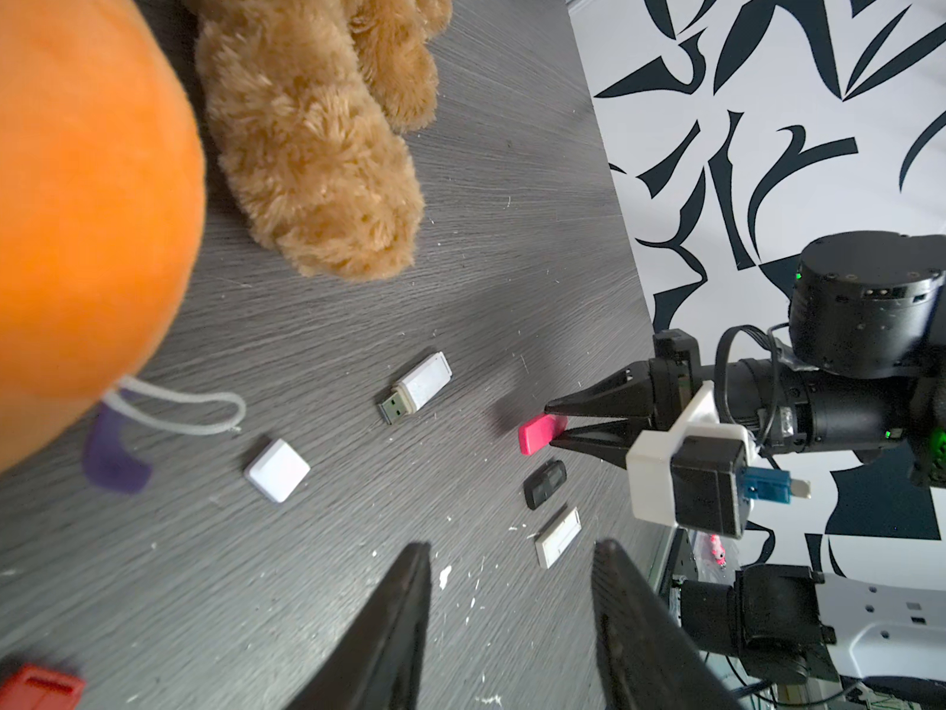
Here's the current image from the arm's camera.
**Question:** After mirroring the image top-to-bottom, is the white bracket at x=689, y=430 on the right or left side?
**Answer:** right

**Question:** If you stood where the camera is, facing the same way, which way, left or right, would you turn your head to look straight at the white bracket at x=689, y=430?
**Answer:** right

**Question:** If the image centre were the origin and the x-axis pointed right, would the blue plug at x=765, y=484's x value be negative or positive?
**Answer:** positive

